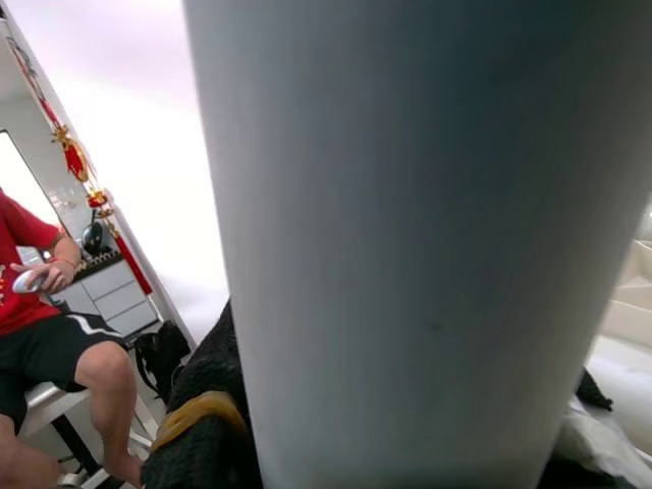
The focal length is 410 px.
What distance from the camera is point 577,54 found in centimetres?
4.0

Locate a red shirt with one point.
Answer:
(41, 307)

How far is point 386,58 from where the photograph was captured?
0.134 ft

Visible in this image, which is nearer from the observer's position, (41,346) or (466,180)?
(466,180)

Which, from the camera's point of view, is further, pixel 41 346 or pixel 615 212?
pixel 41 346

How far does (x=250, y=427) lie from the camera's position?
0.210ft

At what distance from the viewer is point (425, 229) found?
4.6 cm

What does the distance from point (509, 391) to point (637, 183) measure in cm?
3.1

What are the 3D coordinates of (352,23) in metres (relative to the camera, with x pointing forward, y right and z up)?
(0.041, 0.003, 0.022)

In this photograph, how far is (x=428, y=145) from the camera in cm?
4.2

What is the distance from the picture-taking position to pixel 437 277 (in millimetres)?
48

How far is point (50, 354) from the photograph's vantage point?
94.5 cm

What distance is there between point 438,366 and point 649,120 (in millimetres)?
37

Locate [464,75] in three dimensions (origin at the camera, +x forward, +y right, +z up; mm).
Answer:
(40, 13, 16)

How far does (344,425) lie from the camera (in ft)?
0.20

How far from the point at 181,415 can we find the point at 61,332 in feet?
3.56
